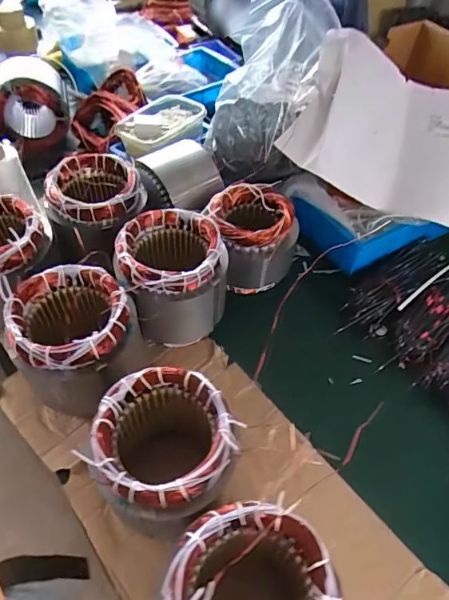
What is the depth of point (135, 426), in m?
0.429
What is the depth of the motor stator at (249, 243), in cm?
72.5
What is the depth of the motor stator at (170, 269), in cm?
64.5
